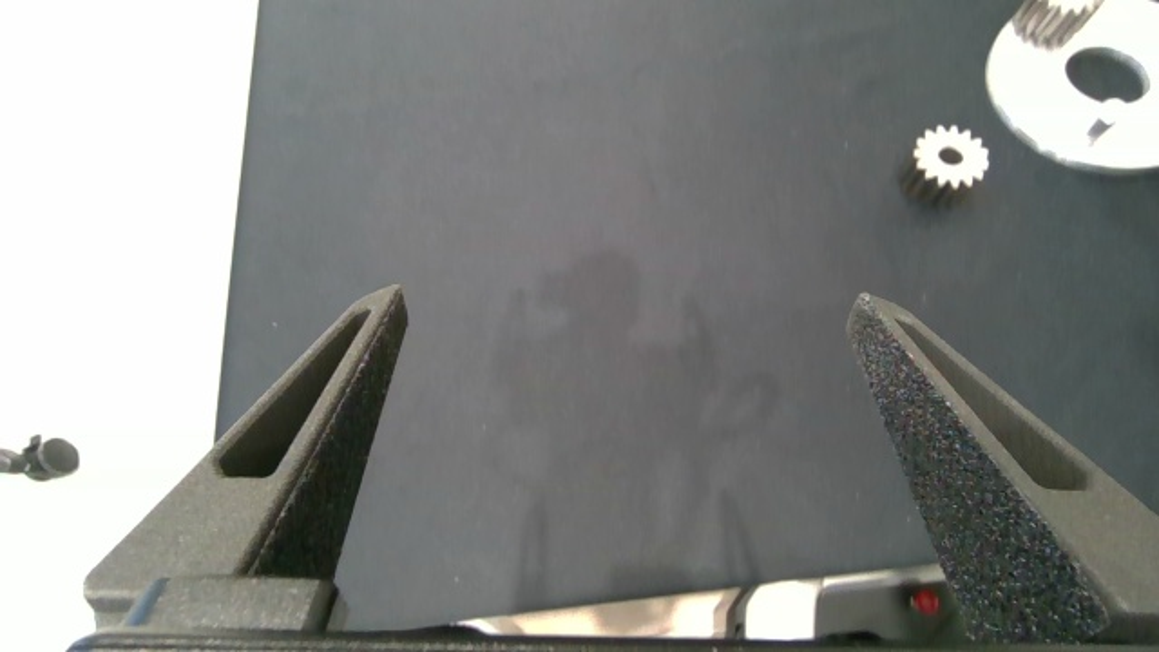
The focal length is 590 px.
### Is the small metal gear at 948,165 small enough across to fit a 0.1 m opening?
Yes

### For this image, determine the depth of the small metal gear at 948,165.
Somewhere near 0.365 m.

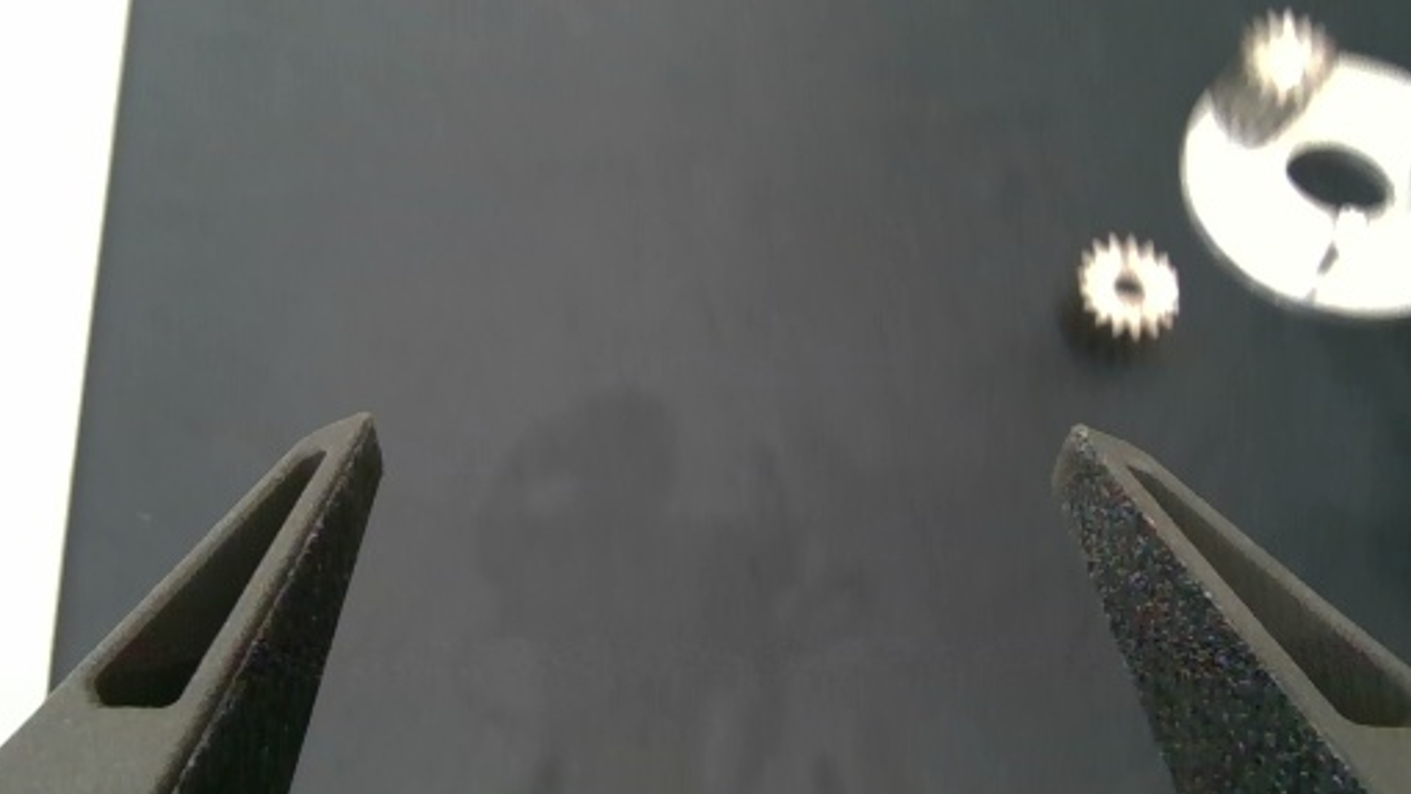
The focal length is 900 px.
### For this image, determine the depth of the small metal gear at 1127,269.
Somewhere near 0.389 m.

